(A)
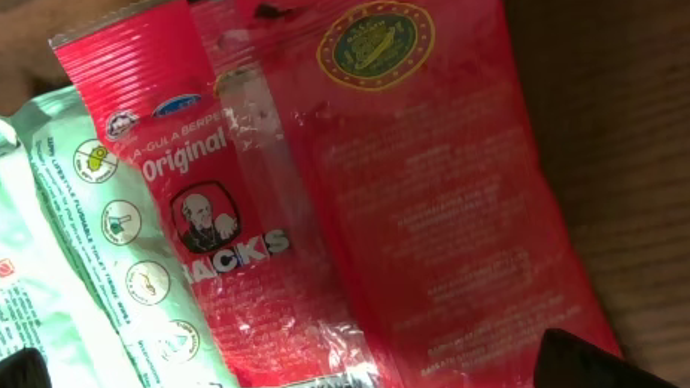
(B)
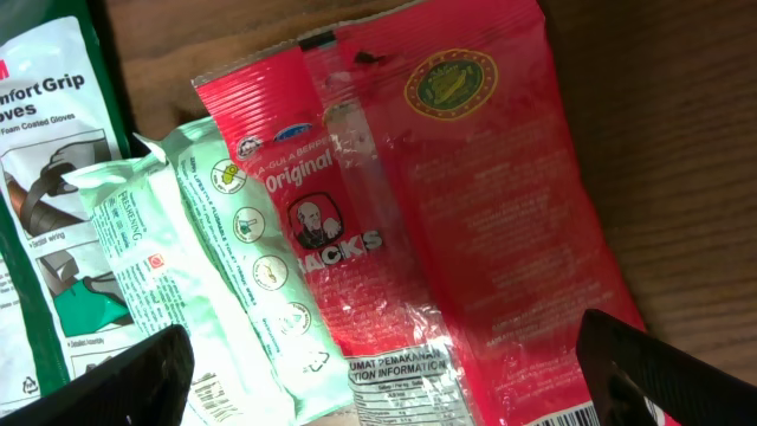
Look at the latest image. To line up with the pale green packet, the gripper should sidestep left.
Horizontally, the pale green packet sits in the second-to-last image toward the left.
